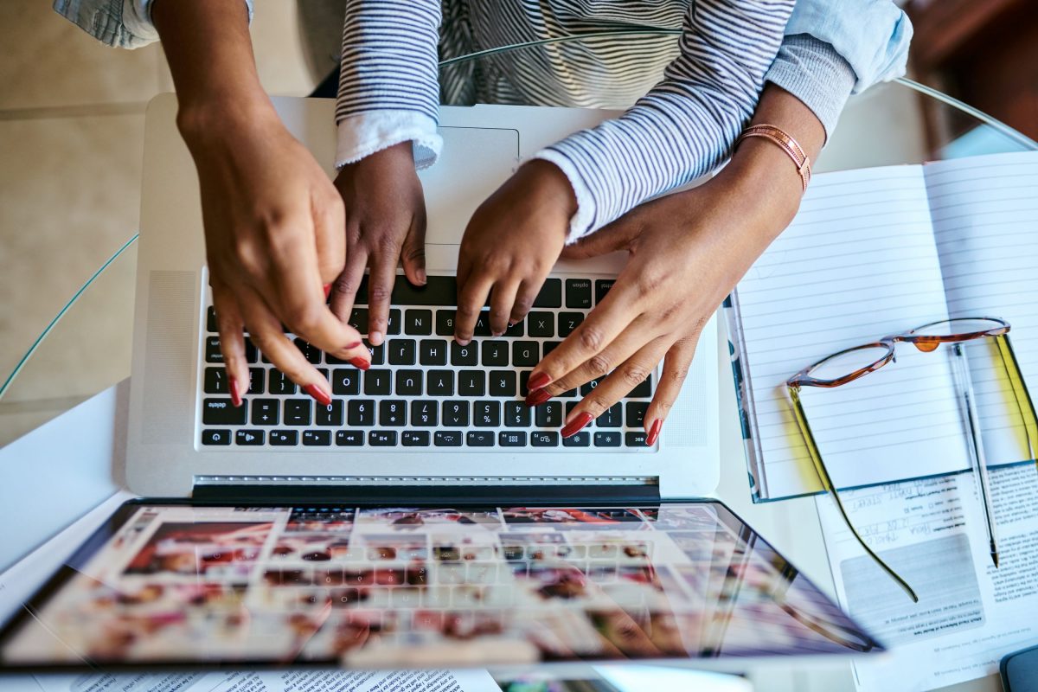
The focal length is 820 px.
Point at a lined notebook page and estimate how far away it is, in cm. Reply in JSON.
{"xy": [839, 310], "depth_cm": 57.2}
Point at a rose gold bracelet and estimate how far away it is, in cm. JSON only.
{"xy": [783, 145], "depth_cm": 48.6}
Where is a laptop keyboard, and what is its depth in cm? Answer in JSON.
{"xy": [424, 381], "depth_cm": 49.4}
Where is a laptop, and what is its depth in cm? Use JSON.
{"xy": [406, 373], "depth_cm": 49.3}
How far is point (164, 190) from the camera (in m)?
0.491
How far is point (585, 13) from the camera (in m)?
0.576
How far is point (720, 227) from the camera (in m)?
0.477
